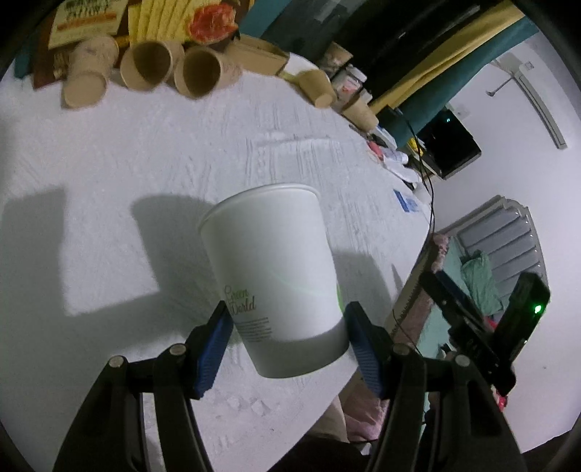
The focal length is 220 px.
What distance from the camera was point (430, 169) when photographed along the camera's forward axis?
4.018 ft

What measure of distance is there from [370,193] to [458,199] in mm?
1930

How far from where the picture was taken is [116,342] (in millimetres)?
96

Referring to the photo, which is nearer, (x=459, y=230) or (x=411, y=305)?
(x=411, y=305)

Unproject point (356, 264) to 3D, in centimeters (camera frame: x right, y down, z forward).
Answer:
(7.9, 2.0, 24.9)

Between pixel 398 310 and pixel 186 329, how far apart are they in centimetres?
118.4

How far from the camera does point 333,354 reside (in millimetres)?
92

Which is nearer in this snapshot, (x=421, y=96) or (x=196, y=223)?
(x=196, y=223)

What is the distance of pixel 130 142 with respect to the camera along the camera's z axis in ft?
0.500

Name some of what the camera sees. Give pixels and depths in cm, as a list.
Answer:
- white paper cup [273,276]: 8.9 cm
- white tablecloth [109,175]: 13.1 cm

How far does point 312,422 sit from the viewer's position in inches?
5.47

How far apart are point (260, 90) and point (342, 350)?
1.327ft

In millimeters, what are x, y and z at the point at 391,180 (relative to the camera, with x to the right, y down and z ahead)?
(232, -151, 445)

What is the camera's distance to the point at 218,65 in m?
0.211

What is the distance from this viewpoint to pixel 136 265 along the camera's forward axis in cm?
12.4

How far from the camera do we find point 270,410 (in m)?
0.129

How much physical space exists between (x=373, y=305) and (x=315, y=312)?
17.1 centimetres
